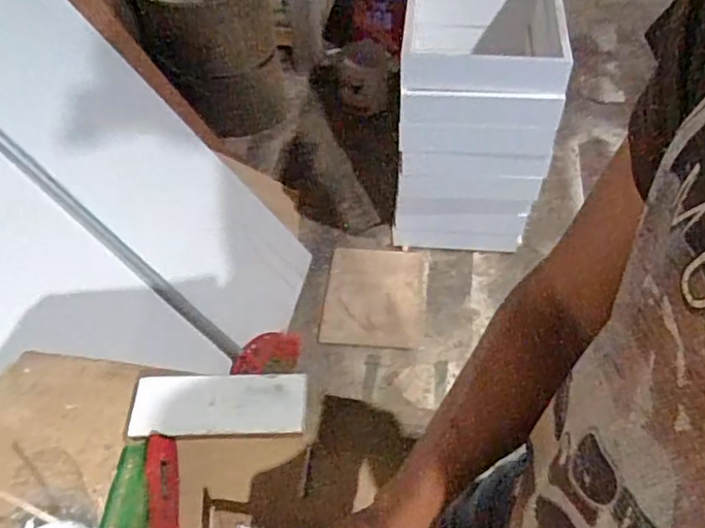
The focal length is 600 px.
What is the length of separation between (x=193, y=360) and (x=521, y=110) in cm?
103.6

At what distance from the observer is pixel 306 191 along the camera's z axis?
2.373 meters

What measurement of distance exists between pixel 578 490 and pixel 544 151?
1.343 meters

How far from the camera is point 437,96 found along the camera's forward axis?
5.040 ft

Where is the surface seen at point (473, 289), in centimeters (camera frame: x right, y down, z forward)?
(36.9, 8.0, 180.8)

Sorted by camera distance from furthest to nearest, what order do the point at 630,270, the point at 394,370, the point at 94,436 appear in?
the point at 394,370 > the point at 94,436 > the point at 630,270

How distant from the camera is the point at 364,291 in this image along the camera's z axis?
6.248 ft

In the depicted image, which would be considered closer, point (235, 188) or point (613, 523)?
point (613, 523)

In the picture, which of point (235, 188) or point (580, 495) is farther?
point (235, 188)

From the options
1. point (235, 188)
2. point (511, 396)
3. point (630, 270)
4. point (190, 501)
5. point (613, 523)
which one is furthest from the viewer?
point (235, 188)

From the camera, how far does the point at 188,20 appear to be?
7.978 ft

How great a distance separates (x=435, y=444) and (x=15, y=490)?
1.548 feet

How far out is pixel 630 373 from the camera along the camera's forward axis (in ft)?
0.882

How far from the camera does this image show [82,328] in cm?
135.6

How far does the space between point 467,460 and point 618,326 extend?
0.679 ft

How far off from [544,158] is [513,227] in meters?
0.353

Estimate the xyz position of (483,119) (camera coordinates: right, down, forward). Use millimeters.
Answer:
(338, -367, 1550)

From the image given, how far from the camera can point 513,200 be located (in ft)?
5.856

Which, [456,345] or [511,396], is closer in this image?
[511,396]

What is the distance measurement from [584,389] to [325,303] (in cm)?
158.5

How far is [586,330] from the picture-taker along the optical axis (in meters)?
0.393

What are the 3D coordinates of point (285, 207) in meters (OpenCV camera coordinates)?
(-0.237, -0.196, 2.186)

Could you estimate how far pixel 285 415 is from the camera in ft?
2.208
